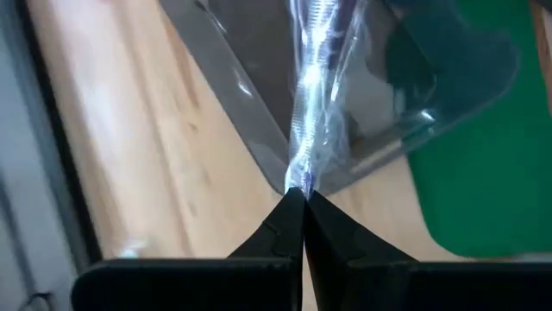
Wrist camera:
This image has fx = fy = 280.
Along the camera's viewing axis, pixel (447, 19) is 20.6 centimetres out.
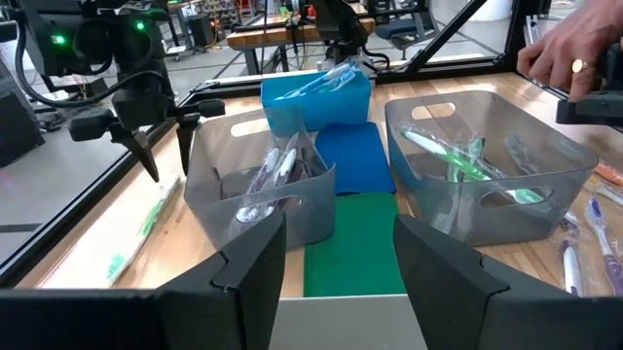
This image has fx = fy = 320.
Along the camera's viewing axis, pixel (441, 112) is 43.3 centimetres out.
